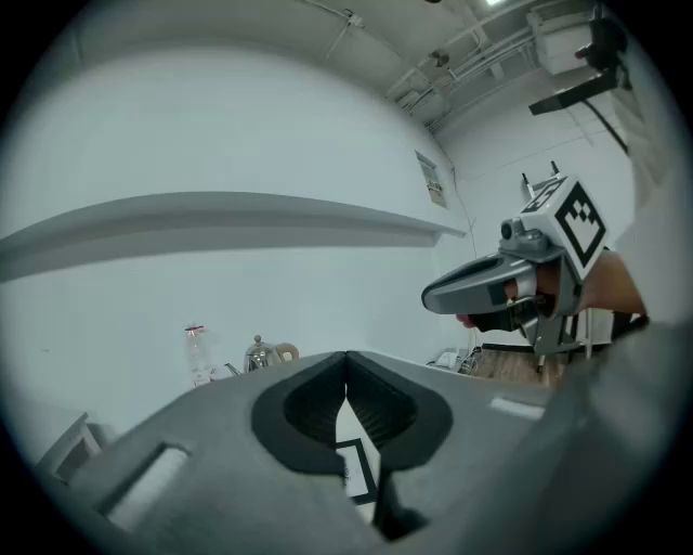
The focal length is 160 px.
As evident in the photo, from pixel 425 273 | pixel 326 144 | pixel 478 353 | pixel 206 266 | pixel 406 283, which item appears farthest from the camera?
pixel 478 353

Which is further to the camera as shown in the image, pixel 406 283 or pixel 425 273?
pixel 425 273

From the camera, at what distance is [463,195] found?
5.358 ft

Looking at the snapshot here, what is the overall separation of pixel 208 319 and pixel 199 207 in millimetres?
431

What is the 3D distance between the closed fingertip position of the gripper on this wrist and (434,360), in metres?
1.507

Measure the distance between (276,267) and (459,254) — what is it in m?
1.704

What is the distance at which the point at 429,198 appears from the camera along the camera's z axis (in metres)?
1.188

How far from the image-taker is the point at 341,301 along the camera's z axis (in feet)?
2.724

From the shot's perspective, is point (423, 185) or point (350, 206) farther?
point (423, 185)

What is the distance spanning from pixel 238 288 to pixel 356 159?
0.881m

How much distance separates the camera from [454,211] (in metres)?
1.468

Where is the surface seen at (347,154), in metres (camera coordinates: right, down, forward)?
(0.000, -0.662, 0.770)

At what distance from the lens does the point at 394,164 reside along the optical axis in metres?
1.001

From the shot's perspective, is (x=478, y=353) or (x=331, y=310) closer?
(x=331, y=310)

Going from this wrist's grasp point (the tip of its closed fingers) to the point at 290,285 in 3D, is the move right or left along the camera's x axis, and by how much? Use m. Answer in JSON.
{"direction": "left", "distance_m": 0.259}

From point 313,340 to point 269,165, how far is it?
78.2cm

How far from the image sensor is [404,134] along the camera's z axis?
120.6cm

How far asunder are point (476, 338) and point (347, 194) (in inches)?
80.78

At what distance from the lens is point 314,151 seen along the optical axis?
662mm

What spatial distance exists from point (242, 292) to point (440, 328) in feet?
4.929

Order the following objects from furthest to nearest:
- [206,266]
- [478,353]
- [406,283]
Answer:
[478,353] > [406,283] > [206,266]

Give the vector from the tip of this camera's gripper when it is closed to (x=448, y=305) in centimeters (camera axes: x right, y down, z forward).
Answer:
(8.2, -2.8, 2.0)

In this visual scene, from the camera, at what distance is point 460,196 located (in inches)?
65.48

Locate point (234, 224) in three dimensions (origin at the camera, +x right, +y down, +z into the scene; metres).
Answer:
(-0.479, -0.218, 0.600)

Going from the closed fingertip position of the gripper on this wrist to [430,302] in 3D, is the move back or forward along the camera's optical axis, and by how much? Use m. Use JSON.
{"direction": "forward", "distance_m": 0.036}

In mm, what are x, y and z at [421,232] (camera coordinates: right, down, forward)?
(641, -374, 1308)

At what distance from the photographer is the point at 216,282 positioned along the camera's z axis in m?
0.546
